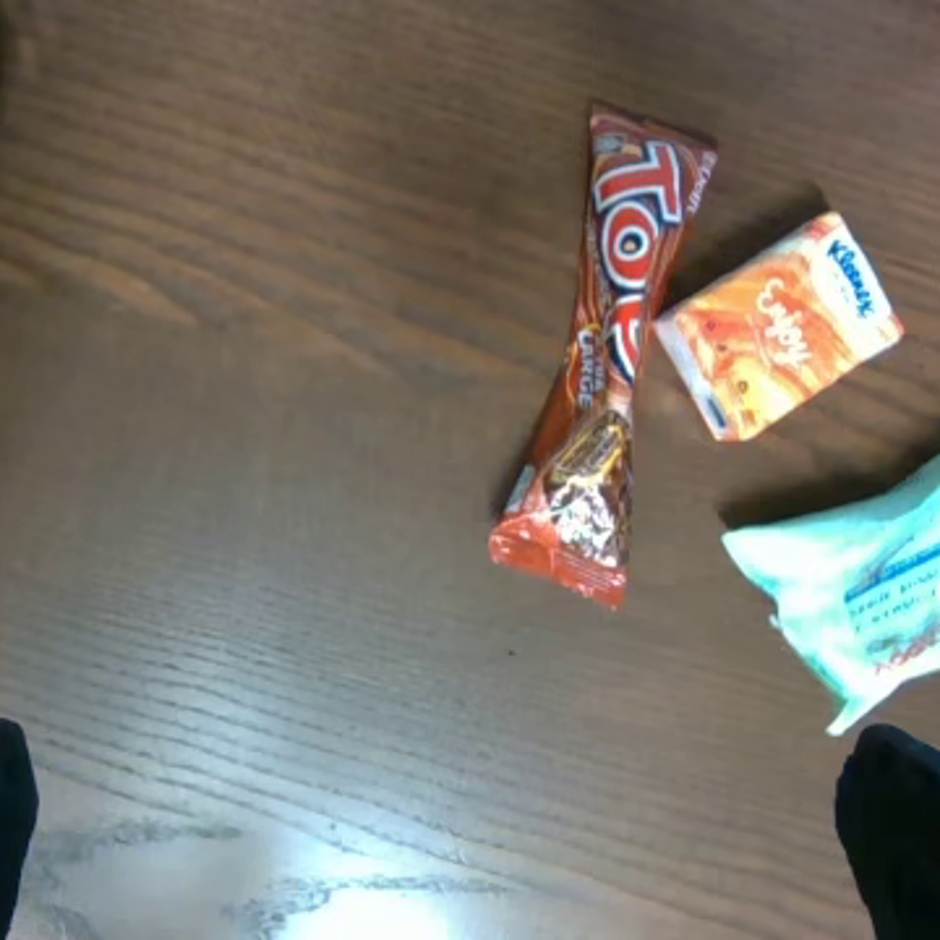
1. A lid slides in horizontally and hides the red snack bar only after hiding the orange packet at (766,338). From which side of the image does it enter: right or left?
right
2. Were the red snack bar swapped with the orange packet at (766,338), would the red snack bar move toward the right side of the frame?
yes
